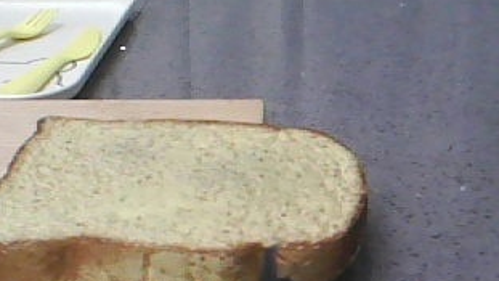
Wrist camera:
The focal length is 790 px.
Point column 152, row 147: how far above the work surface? about 3.4cm
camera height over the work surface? about 16.9cm
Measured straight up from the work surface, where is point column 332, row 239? about 3.3cm
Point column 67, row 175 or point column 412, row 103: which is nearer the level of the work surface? point column 412, row 103
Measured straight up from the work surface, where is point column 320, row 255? about 3.0cm
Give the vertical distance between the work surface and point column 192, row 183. about 3.4cm
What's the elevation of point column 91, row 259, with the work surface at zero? about 2.8cm
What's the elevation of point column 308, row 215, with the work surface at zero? about 3.4cm
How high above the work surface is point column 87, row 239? about 3.4cm
